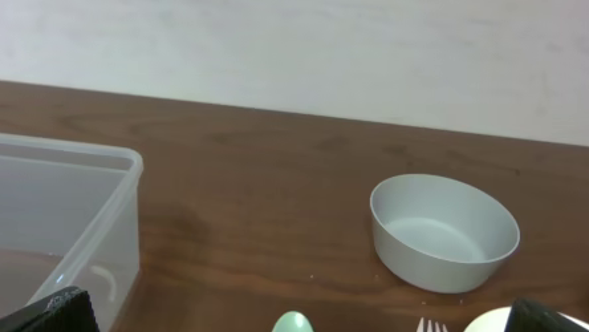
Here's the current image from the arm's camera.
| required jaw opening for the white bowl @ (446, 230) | 113 millimetres. |
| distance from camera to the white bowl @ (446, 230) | 403 millimetres. |
